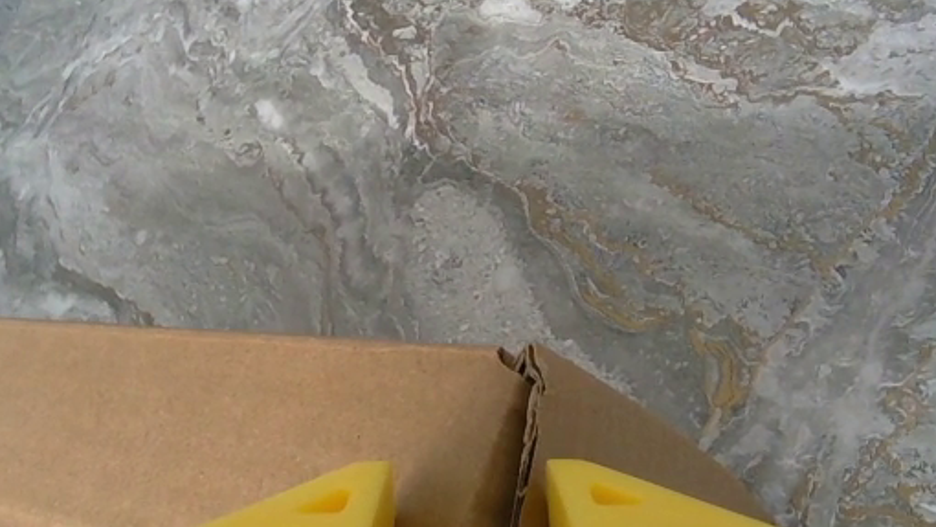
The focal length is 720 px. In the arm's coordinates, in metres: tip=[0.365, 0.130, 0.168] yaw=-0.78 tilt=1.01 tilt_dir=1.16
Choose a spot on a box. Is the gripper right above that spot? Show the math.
Box: pixel (153, 428)
Spot straight below the gripper: (473, 498)
Error right in the picture ≈ -0.063 m
Error up in the picture ≈ 0.015 m
Picture right, in the arm's axes = (cos(yaw), sin(yaw)) = (cos(-0.78), sin(-0.78)) = (0.711, -0.703)
Picture up, in the arm's axes = (-sin(yaw), cos(yaw)) = (0.703, 0.711)
Move = error right · picture right + error up · picture up = -0.063 · (0.711, -0.703) + 0.015 · (0.703, 0.711) = (-0.034, 0.055) m
Target = tip + move = (0.365, 0.130) + (-0.034, 0.055) = (0.331, 0.185) m
Distance to move = √((-0.034)² + 0.055²) = 0.065 m
Lined up (within 0.02 m)? 0.065 ≥ 0.02, so no
